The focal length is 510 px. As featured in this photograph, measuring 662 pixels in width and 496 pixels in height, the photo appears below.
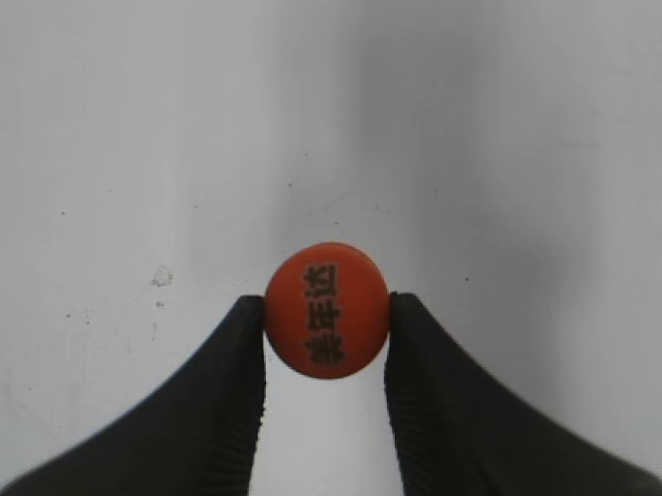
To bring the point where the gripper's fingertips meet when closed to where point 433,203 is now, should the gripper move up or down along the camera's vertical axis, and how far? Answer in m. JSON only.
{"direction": "up", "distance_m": 0.034}

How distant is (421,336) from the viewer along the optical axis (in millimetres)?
95

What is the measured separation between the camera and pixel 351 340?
0.361ft

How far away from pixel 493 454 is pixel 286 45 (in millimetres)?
150

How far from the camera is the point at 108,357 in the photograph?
18.5 cm

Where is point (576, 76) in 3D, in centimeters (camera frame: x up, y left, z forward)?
(5.1, -8.1, 17.0)

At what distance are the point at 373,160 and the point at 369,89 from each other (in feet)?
0.080

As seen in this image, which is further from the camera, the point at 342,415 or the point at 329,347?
the point at 342,415

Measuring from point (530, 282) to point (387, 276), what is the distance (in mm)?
49

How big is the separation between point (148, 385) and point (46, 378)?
3.8cm

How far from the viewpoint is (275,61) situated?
0.177 meters

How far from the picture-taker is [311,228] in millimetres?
179

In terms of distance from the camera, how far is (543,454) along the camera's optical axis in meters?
0.062

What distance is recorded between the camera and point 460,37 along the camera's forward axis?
17.2cm

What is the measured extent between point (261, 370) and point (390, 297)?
0.108ft

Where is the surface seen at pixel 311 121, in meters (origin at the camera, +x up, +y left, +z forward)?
(0.038, 0.008, 0.177)

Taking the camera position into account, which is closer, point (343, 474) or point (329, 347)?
point (329, 347)

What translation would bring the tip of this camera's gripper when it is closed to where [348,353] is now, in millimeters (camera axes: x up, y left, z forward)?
(-2, -4, -11)

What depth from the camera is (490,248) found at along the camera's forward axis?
17.5 centimetres

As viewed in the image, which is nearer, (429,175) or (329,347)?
(329,347)

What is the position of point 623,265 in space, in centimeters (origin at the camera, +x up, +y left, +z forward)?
(-1.2, -9.8, 17.2)

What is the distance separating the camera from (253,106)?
0.178 metres

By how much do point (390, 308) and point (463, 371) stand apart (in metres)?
0.029

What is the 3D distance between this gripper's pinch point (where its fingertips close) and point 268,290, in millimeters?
19

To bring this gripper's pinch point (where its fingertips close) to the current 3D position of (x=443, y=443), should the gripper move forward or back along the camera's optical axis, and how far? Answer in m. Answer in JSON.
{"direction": "back", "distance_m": 0.050}
